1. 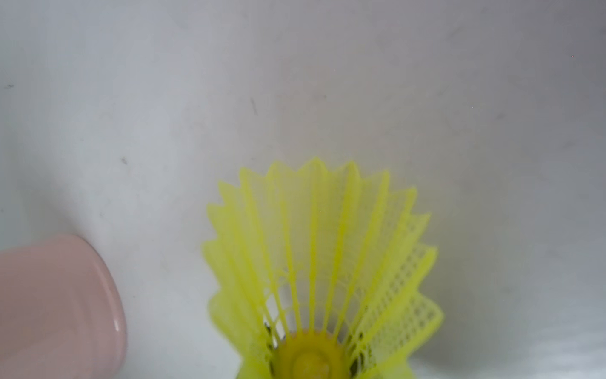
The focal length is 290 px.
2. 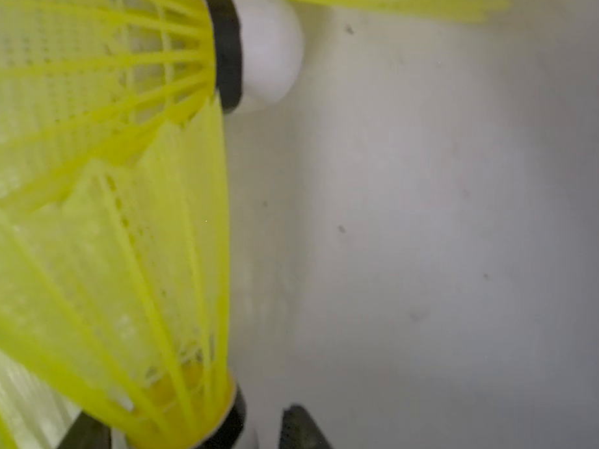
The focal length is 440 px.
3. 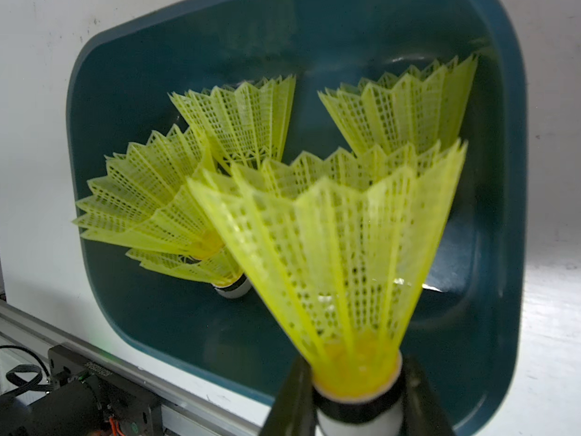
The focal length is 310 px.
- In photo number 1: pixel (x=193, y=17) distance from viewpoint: 111 millimetres.
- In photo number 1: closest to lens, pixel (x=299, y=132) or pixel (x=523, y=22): Pixel (x=523, y=22).
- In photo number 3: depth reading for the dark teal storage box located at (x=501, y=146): 79 millimetres.
